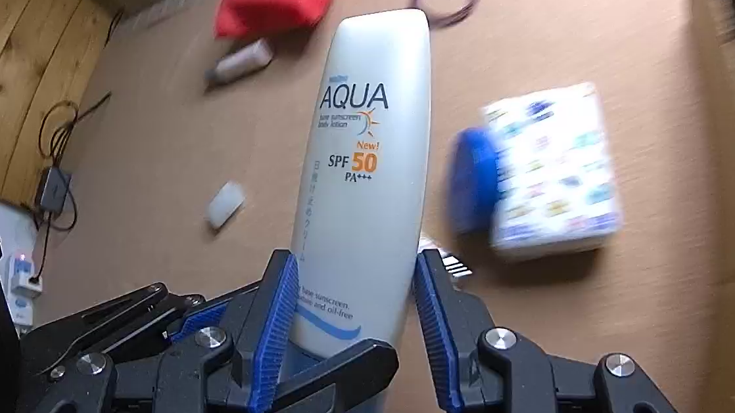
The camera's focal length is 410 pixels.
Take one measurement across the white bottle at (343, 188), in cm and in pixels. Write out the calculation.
Actual span: about 3.7 cm
Endpoints: (300, 183), (423, 199)
Apparent span = sqrt((423 - 300)^2 + (199 - 183)^2) = 124 px
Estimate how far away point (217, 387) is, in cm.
6.4
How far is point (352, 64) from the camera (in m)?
0.119
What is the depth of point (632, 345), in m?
0.138
